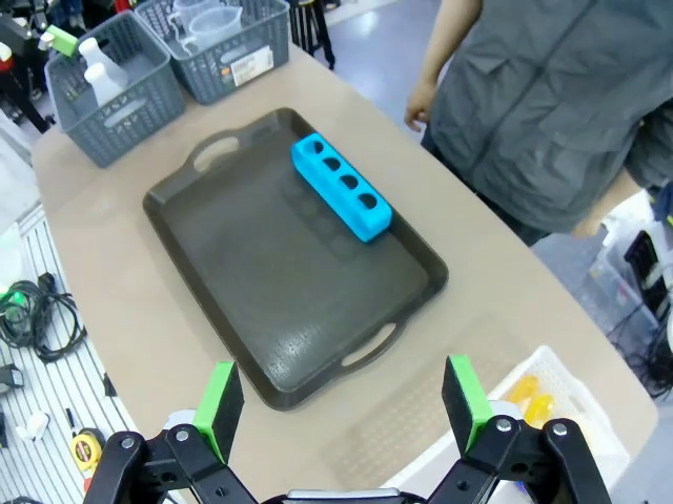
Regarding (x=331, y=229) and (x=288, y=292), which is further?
(x=331, y=229)

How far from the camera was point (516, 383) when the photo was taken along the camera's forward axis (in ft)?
1.407

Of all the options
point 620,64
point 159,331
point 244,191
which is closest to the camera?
point 620,64

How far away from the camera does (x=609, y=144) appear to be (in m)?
0.437

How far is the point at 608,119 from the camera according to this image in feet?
1.327

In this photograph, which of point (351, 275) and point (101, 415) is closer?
point (351, 275)

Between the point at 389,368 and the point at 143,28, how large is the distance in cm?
73.6

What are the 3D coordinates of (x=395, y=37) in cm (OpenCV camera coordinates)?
(35.3, -134.2, 202.2)

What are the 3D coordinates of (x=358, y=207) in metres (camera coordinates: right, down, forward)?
(0.026, -0.066, 0.483)

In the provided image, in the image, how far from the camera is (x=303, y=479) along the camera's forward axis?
413 millimetres

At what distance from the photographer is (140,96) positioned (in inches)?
21.12

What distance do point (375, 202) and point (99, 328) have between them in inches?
17.49

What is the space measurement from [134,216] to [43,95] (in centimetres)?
244.7

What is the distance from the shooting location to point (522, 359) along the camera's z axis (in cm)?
46.1

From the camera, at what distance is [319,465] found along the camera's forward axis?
1.378 feet

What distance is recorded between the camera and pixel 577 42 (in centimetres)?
37.1

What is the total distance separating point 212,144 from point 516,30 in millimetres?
513
